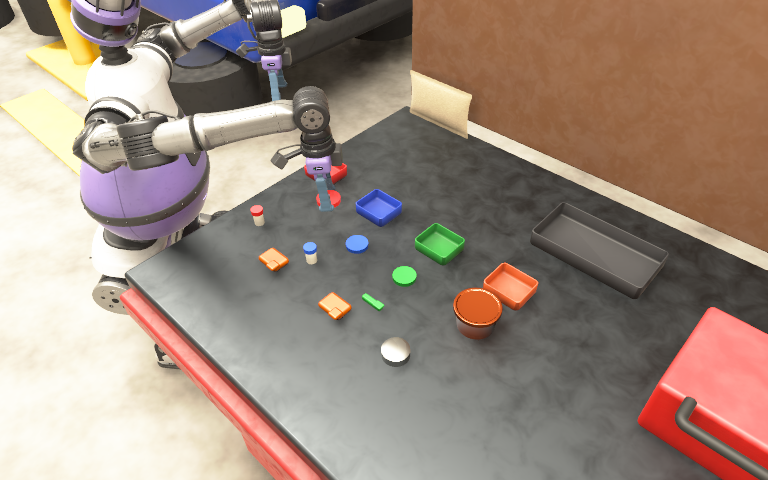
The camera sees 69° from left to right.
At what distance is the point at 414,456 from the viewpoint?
0.94m

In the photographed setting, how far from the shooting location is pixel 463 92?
5.013 feet

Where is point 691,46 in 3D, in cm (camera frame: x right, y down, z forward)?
(61.0, -38.4, 111.9)

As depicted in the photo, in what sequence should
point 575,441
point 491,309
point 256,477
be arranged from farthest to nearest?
point 256,477 > point 491,309 > point 575,441

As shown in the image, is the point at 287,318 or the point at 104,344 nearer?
the point at 287,318

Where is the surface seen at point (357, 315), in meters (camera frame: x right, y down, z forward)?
(-0.054, 0.155, 1.157)

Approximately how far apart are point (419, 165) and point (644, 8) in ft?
2.08

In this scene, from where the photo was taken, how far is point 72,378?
79.89 inches

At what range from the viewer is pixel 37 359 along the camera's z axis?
2091 mm

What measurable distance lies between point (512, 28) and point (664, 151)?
1.515ft

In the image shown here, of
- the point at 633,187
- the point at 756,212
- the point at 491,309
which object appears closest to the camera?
the point at 491,309

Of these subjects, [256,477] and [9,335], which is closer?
[256,477]

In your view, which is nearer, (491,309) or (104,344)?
(491,309)

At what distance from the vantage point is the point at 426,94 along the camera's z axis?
63.79 inches

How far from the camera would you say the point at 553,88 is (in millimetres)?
1386

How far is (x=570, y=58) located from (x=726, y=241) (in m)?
1.62

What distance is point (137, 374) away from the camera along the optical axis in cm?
203.6

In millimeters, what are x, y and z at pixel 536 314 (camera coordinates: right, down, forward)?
(311, 152, 1149)

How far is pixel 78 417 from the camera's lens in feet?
6.29

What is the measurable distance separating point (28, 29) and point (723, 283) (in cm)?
485.4

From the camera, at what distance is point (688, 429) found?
81.6 cm

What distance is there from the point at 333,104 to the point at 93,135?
88.43 inches

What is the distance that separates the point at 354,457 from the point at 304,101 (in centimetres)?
62.8
